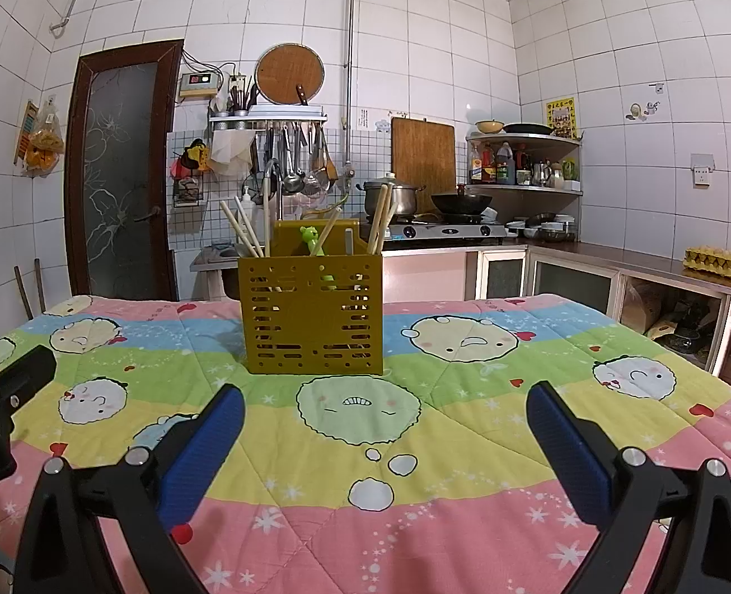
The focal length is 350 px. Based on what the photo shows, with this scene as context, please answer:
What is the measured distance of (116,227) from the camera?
142.5cm

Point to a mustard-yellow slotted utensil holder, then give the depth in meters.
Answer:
[311, 314], 0.360 meters

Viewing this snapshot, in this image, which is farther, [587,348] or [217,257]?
[217,257]

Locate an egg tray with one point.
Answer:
[716, 258]

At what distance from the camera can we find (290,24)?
4.725ft

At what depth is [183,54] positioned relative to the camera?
4.233 ft

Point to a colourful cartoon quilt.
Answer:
(467,392)

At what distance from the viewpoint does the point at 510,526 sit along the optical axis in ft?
0.523

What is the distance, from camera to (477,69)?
6.294ft

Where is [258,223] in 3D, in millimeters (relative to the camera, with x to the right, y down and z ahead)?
(-541, -366, 1649)

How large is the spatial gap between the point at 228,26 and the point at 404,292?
1.712 metres

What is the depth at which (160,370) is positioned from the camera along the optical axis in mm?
355

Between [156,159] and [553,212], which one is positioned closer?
[156,159]

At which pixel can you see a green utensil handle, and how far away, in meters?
(311, 239), 0.398 meters

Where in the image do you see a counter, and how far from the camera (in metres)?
[635, 263], 1.147 metres

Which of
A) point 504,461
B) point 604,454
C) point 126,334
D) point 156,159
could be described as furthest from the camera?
point 156,159

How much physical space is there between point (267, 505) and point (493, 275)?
157.4 centimetres

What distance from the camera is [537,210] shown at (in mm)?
2108

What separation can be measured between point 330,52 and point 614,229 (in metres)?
1.931

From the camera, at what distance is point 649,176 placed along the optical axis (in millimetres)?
1319

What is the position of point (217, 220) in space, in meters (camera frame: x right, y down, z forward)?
(-0.752, -0.379, 1.602)

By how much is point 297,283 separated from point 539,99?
246.2 centimetres
